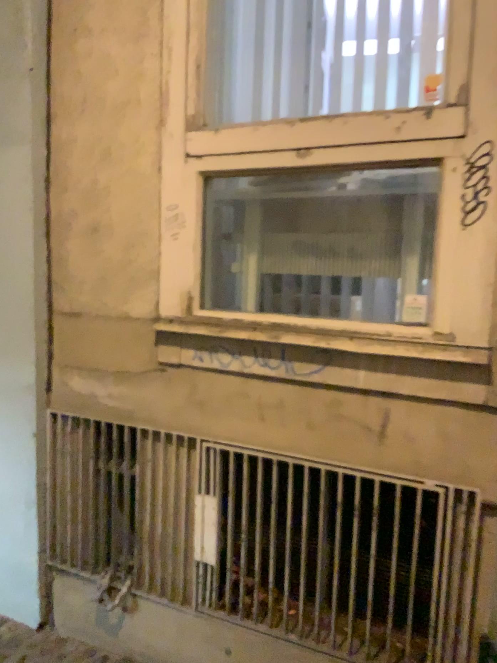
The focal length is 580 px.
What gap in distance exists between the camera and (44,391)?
221cm

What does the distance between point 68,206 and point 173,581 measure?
1.38 m

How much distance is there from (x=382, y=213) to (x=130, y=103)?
927 mm

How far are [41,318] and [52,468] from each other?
22.8 inches

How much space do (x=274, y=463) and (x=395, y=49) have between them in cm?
136

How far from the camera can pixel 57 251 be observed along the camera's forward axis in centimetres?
212

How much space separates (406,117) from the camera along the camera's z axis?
1511mm

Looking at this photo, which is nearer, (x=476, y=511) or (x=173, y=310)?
(x=476, y=511)

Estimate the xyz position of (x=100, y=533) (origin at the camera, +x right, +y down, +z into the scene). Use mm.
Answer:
(-552, 754, 2160)

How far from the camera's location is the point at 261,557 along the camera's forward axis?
201 cm

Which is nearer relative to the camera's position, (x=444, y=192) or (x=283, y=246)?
(x=444, y=192)

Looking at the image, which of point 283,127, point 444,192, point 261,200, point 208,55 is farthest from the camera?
point 261,200

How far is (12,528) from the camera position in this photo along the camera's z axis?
92.6 inches

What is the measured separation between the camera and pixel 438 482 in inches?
61.2

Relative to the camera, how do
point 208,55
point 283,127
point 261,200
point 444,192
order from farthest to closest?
point 261,200
point 208,55
point 283,127
point 444,192

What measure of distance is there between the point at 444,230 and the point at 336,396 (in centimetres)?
55

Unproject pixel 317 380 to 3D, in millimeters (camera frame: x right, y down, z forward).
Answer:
(204, 143, 1694)

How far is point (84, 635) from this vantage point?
222 centimetres

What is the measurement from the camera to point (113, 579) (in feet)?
7.00

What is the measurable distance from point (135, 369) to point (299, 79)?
1.13 meters

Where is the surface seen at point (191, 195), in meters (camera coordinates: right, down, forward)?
(-0.18, -0.44, 1.84)

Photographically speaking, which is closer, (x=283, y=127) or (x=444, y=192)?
(x=444, y=192)

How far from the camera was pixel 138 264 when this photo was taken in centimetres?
196
